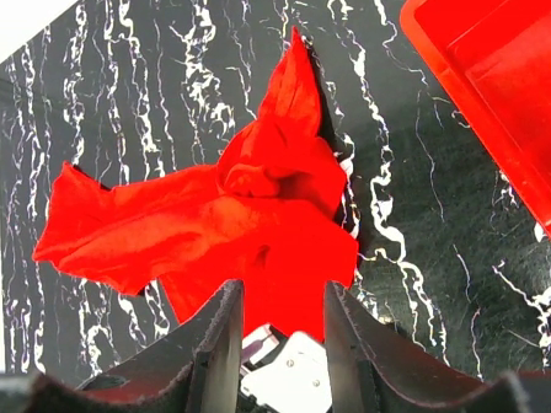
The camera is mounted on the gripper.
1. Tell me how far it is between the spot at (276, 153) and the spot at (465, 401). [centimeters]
45.2 centimetres
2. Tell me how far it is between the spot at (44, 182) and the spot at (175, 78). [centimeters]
31.6 centimetres
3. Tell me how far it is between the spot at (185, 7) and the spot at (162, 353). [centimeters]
66.8 centimetres
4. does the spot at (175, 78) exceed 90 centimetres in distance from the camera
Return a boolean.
False
